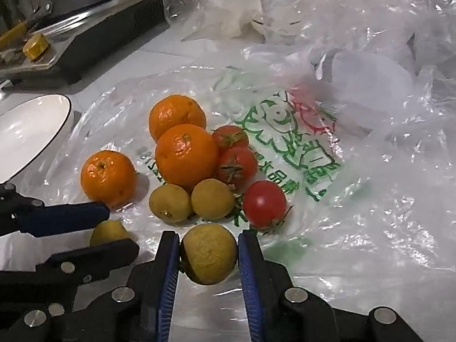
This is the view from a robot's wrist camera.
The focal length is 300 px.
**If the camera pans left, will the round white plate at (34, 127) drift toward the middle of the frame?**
Yes.

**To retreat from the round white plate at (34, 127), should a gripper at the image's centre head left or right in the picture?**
Right.

